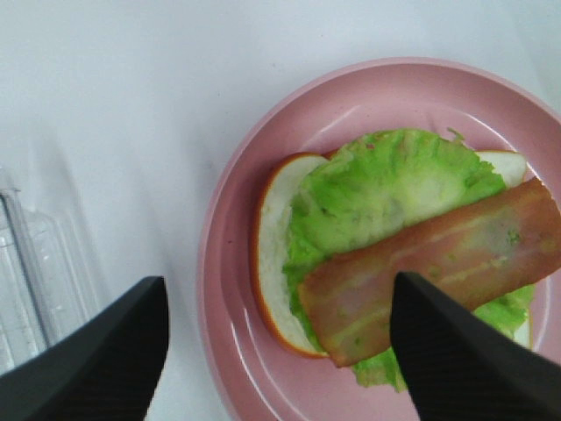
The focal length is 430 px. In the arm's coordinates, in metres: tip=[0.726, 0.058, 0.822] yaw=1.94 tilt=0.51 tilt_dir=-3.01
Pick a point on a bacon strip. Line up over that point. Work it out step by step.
Bacon strip: pixel (493, 246)
Where the gripper would land: (254, 283)
Error right in the image ≈ 0.105 m
Error up in the image ≈ 0.017 m
Image right, in the arm's axes = (cos(yaw), sin(yaw)) = (cos(1.94), sin(1.94)) = (-0.361, 0.933)
Image up, in the arm's axes = (-sin(yaw), cos(yaw)) = (-0.933, -0.361)
Move = error right × image right + error up × image up = 0.105 × (-0.361, 0.933) + 0.017 × (-0.933, -0.361) = (-0.054, 0.092) m
Target = tip + move = (0.726, 0.058) + (-0.054, 0.092) = (0.672, 0.150) m
Length of the move = √((-0.054)² + 0.092²) = 0.107 m
Lined up before the move (within 0.02 m)? 0.107 ≥ 0.02, so no
